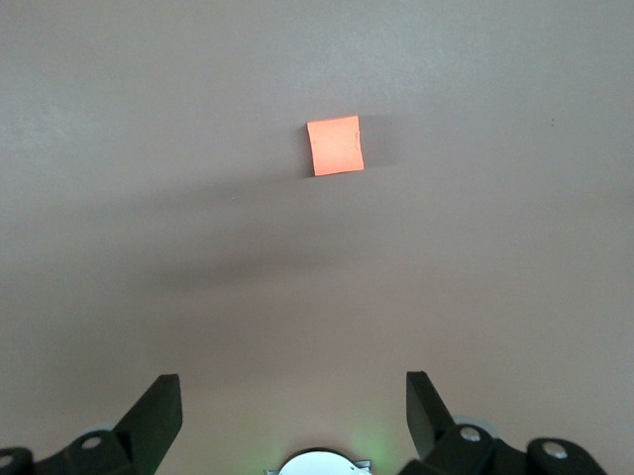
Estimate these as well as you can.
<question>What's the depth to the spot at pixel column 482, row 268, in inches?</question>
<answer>Depth: 21.9 inches.</answer>
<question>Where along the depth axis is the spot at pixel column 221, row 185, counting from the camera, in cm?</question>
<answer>The spot at pixel column 221, row 185 sits about 51.8 centimetres away.</answer>
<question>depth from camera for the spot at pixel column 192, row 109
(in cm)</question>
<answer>48.6 centimetres from the camera.</answer>
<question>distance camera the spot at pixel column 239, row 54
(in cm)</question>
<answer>Somewhere near 46.6 centimetres.</answer>
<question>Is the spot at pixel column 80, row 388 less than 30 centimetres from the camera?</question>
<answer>No</answer>
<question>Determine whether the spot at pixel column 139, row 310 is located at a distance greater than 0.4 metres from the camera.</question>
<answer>Yes</answer>
